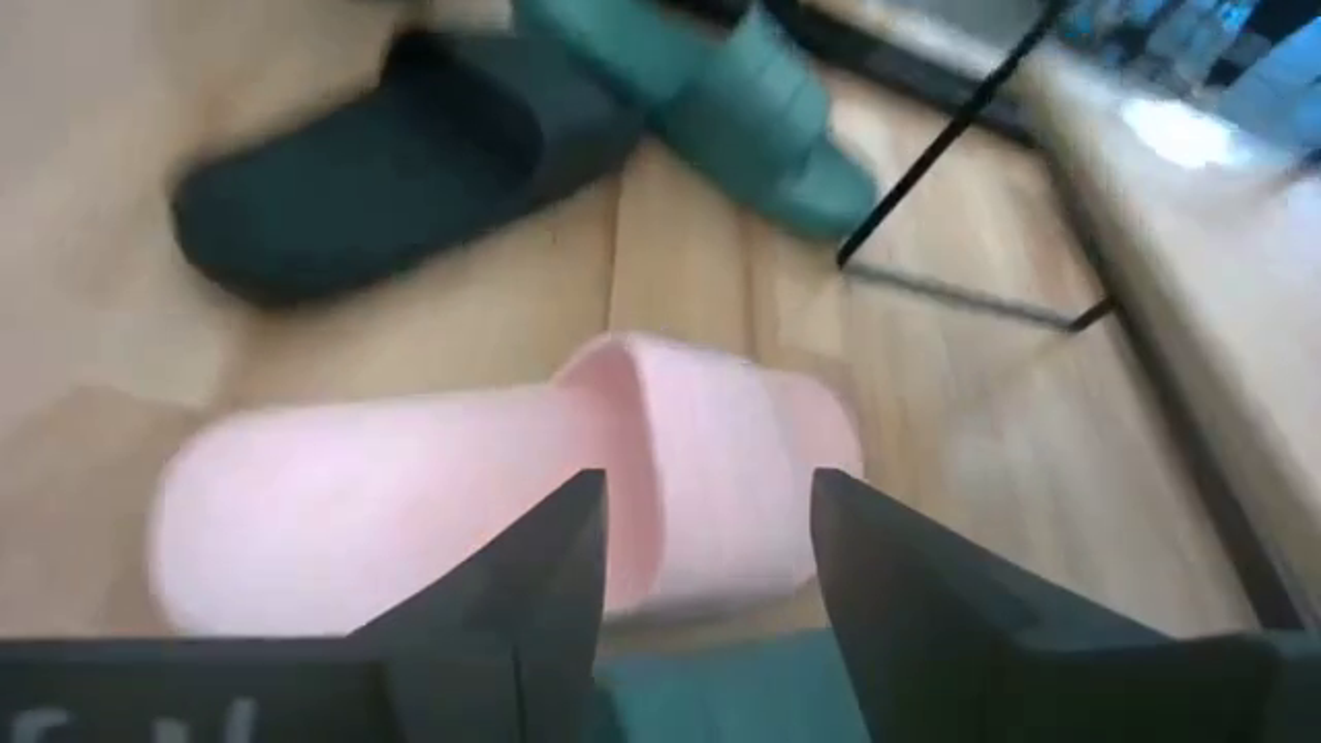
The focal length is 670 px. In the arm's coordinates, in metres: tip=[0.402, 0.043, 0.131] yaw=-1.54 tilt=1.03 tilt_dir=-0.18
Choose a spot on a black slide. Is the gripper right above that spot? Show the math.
Black slide: pixel (484, 131)
Where the gripper would land: (544, 682)
Offset right in the picture ≈ -0.057 m
Offset up in the picture ≈ 0.217 m
Picture right, in the arm's axes = (cos(yaw), sin(yaw)) = (cos(-1.54), sin(-1.54)) = (0.031, -1.000)
Picture up, in the arm's axes = (-sin(yaw), cos(yaw)) = (1.000, 0.031)
Move = offset right × picture right + offset up × picture up = -0.057 × (0.031, -1.000) + 0.217 × (1.000, 0.031) = (0.215, 0.064) m
Target = tip + move = (0.402, 0.043) + (0.215, 0.064) = (0.617, 0.107) m
Distance to move = √(0.215² + 0.064²) = 0.224 m
Lined up (within 0.02 m)? 0.224 ≥ 0.02, so no
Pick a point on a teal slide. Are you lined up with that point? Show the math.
Teal slide: pixel (731, 95)
Where the gripper would land: (544, 682)
Offset right in the picture ≈ 0.064 m
Offset up in the picture ≈ 0.292 m
Picture right, in the arm's axes = (cos(yaw), sin(yaw)) = (cos(-1.54), sin(-1.54)) = (0.031, -1.000)
Picture up, in the arm's axes = (-sin(yaw), cos(yaw)) = (1.000, 0.031)
Move = offset right × picture right + offset up × picture up = 0.064 × (0.031, -1.000) + 0.292 × (1.000, 0.031) = (0.294, -0.055) m
Target = tip + move = (0.402, 0.043) + (0.294, -0.055) = (0.696, -0.012) m
Distance to move = √(0.294² + (-0.055)²) = 0.299 m
Lined up (within 0.02 m)? 0.299 ≥ 0.02, so no
